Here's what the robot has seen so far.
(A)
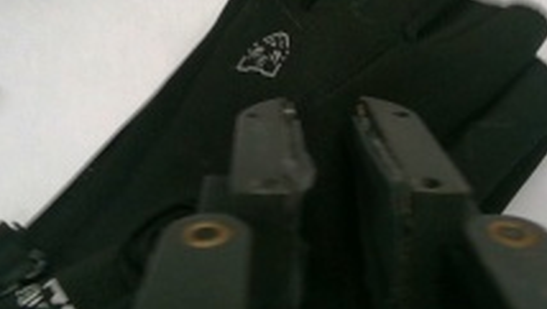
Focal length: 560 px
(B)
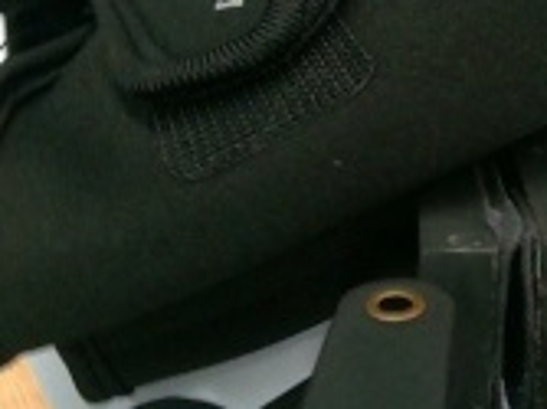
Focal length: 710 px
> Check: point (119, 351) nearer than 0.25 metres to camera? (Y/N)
Y.
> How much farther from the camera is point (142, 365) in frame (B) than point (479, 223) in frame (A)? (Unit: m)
0.03 metres.
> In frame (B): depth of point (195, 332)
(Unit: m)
About 0.10 metres.
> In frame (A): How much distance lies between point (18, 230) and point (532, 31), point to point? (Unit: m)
About 0.14 metres.
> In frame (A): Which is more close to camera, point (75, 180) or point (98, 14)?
Point (75, 180).
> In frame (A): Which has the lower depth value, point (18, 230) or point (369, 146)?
Point (369, 146).
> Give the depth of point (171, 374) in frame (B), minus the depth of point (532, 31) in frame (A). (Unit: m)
-0.03 metres.
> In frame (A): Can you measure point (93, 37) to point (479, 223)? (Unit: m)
About 0.16 metres.
